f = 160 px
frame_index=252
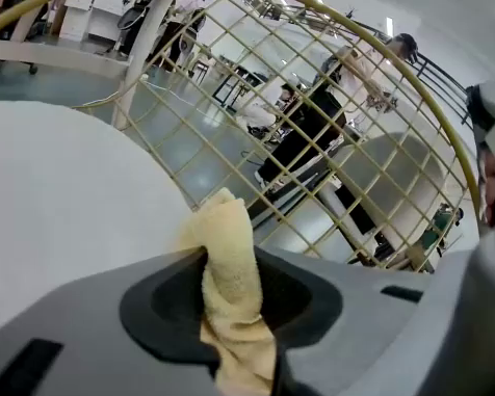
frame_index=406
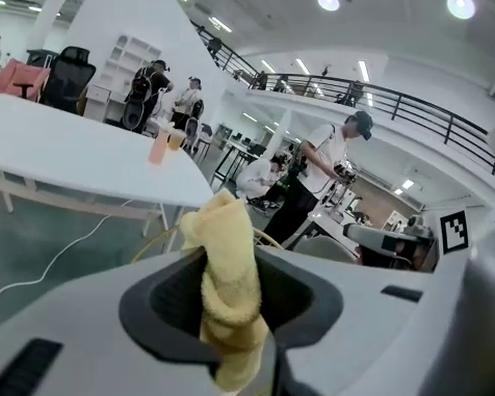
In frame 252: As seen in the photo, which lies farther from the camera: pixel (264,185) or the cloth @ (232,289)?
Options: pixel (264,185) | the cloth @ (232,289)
pixel (264,185)

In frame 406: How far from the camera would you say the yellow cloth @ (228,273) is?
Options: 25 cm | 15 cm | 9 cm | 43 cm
9 cm

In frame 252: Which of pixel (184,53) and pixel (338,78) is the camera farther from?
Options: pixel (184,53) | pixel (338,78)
pixel (184,53)

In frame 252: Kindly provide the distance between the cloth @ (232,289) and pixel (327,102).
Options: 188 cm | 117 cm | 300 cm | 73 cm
117 cm

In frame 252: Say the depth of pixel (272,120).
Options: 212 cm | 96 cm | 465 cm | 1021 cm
212 cm

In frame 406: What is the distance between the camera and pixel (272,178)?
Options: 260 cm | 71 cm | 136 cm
260 cm

